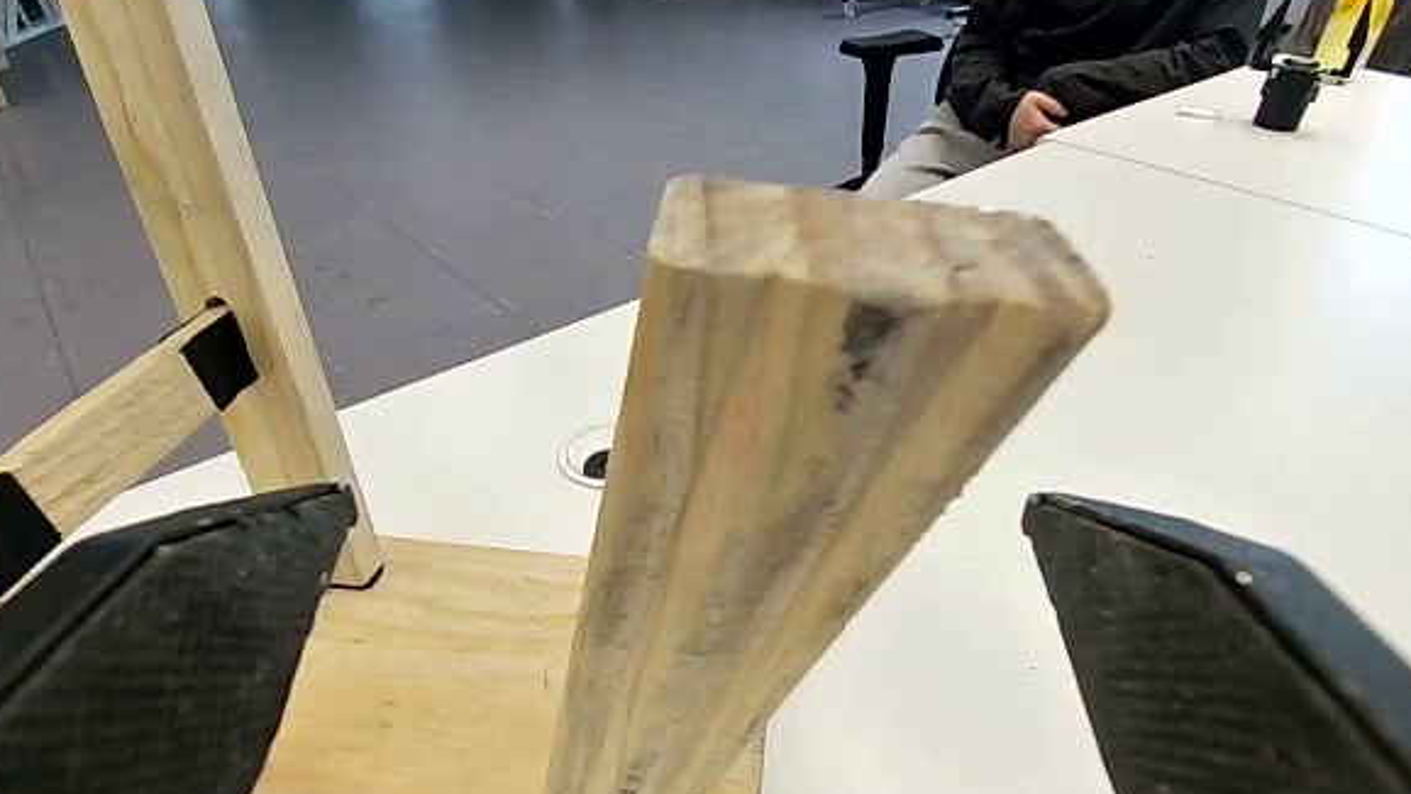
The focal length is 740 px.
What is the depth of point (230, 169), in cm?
18.1
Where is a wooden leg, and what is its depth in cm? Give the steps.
Position in the image: (145, 42)
Edge pixels: (172, 294), (284, 257)
Size in the image = √((284 - 172)² + (294 - 257)²) = 118 px
Real size ≈ 2.9 cm
Depth = focal length · real size / size in the image = 740 · 2.9 / 118 = 18.2 cm
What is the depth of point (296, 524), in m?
0.087
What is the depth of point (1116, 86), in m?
1.145
